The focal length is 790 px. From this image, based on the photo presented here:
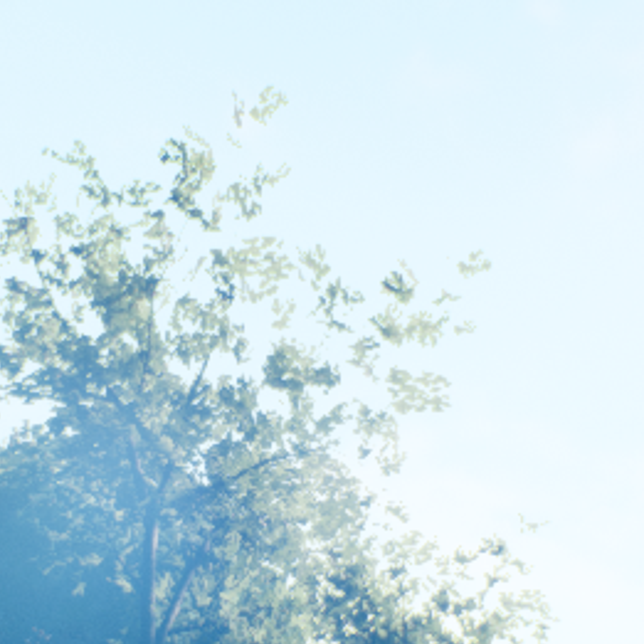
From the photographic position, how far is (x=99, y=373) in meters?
25.2

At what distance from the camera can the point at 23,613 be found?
207ft

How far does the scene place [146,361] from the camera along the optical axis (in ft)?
78.4

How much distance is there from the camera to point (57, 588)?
62418 millimetres

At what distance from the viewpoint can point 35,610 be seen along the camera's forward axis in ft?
203

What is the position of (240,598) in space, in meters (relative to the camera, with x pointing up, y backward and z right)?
(-27.05, -72.45, -8.10)

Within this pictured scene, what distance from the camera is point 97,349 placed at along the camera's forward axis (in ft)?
81.1

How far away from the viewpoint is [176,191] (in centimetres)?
2154

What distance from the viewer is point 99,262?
2478 centimetres

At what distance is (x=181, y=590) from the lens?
2516 centimetres
